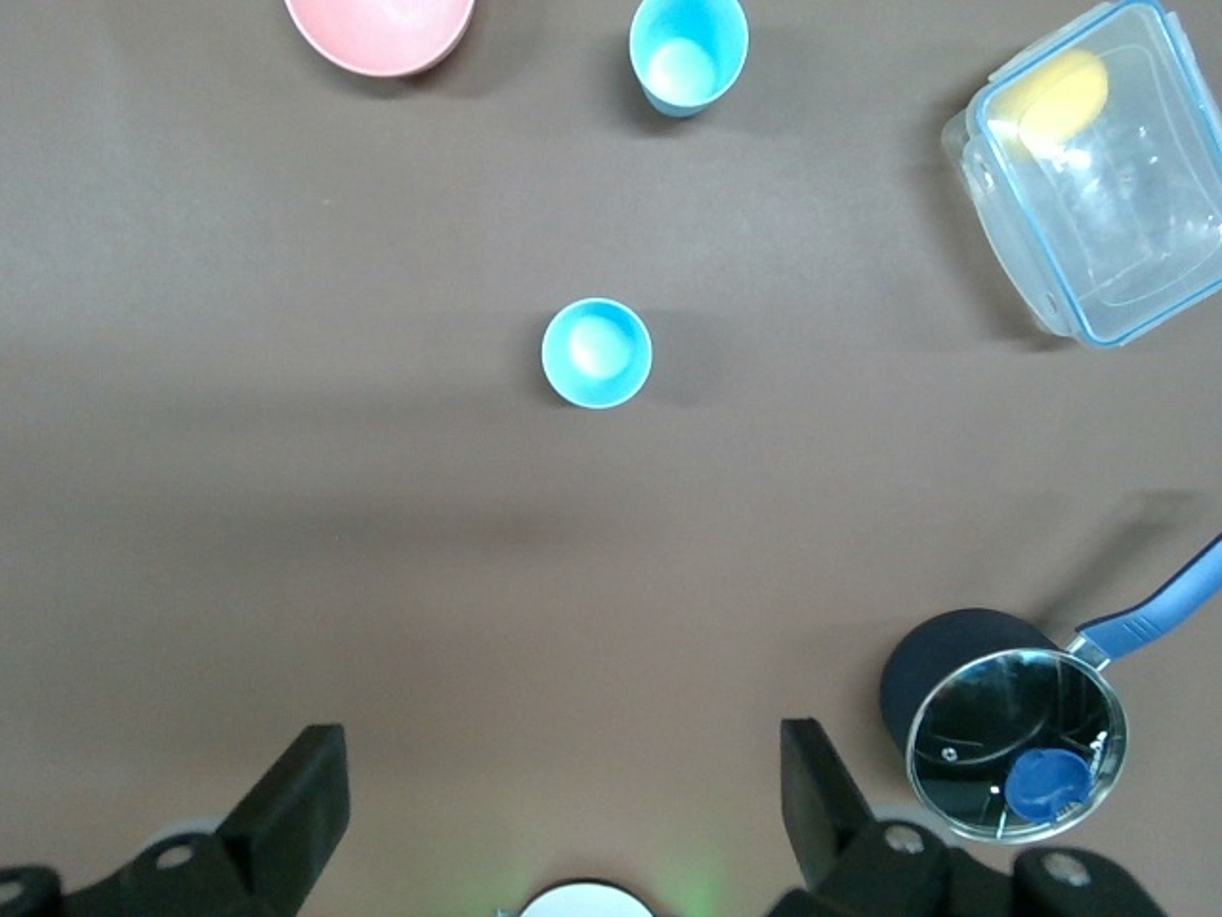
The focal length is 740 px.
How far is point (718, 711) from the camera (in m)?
0.671
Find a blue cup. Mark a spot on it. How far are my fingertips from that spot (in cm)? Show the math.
Where the fingertips would meet: at (567, 730), depth ≈ 16.4 cm
Blue cup: at (684, 42), depth ≈ 53.5 cm
Forward = object depth - fingertip depth = 53.5 - 16.4 = 37.1 cm
Right of the fingertips ≈ 6.1 cm
Down from the fingertips ≈ -36.5 cm
Straight-line distance = √(forward² + right² + down²) = √(37.1² + 6.1² + (-36.5)²) = 52.4 cm
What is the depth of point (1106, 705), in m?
0.572
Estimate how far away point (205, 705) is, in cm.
68.3
